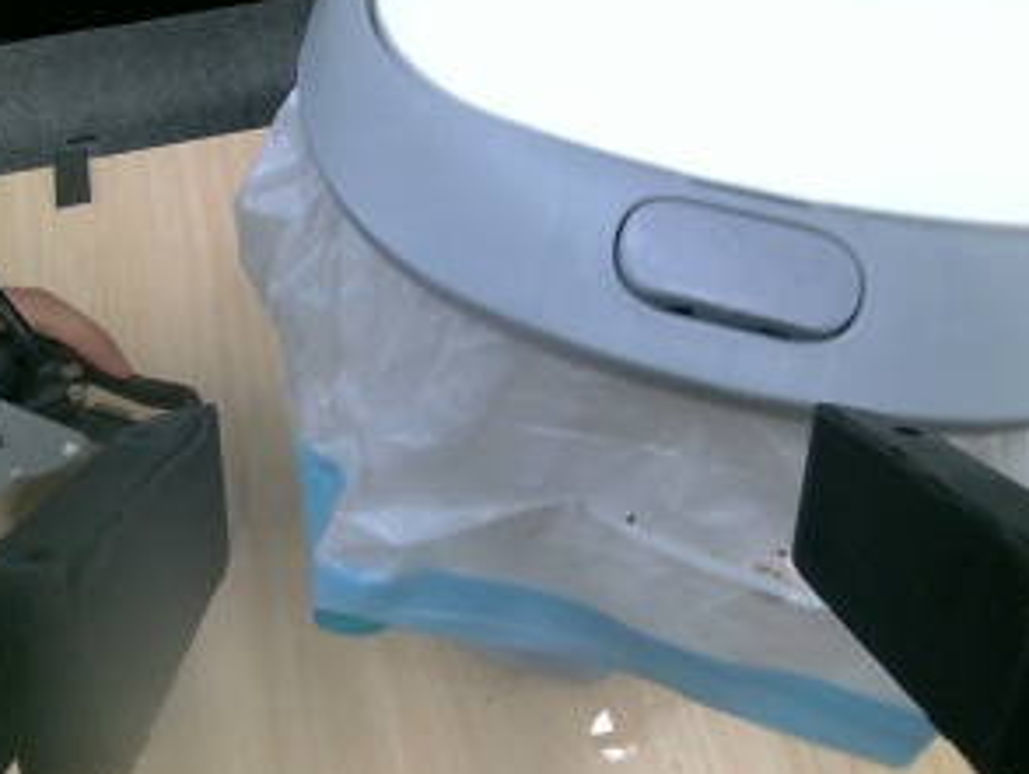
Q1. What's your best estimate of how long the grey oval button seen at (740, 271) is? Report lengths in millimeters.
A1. About 41 mm, I think.

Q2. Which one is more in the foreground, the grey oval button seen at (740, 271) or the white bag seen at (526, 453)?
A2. The grey oval button is nearer.

